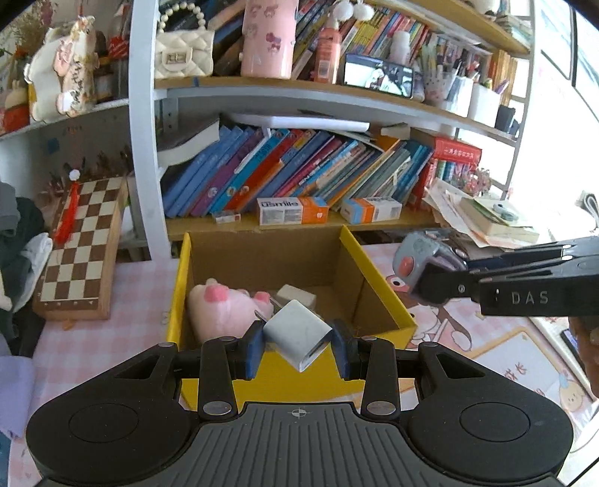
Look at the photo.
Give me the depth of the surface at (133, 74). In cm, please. I'd estimate 30.5 centimeters.
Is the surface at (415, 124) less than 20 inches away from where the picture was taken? no
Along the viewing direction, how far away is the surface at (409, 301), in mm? About 471 millimeters from the camera.
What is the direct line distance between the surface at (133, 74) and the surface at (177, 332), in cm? Estimated: 39.0 centimeters.
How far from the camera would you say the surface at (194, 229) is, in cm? It's 53.5 centimeters away.
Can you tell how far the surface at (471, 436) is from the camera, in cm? 4.3 centimeters from the camera.
